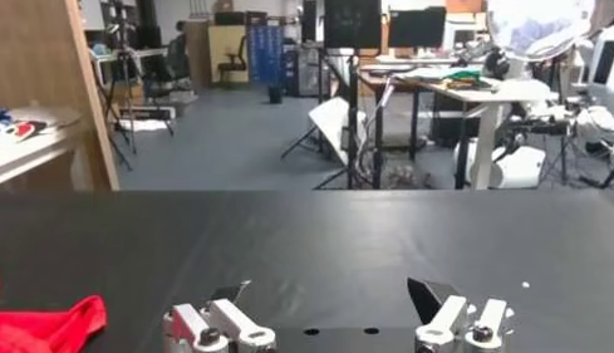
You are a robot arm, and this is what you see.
nearer to lens (pixel (241, 53) / pixel (587, 279)): pixel (587, 279)
measured depth of pixel (47, 231): 0.5m
pixel (259, 117) z-depth: 4.9m
